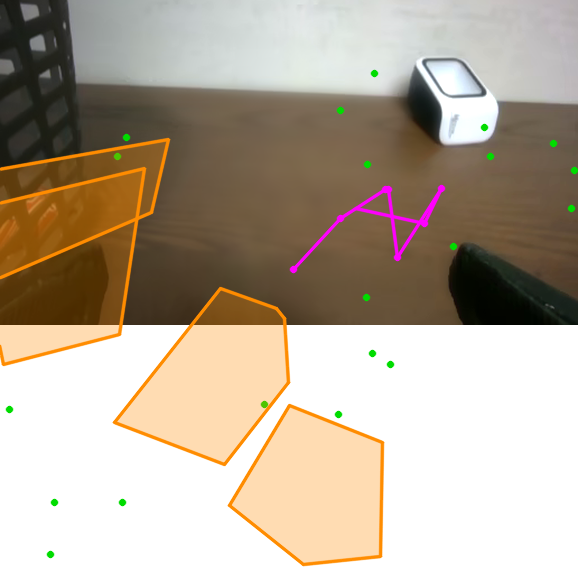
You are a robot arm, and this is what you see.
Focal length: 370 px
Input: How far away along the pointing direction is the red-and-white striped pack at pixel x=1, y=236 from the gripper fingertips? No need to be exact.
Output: About 85 mm.
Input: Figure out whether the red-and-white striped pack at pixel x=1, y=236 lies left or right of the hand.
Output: Left.
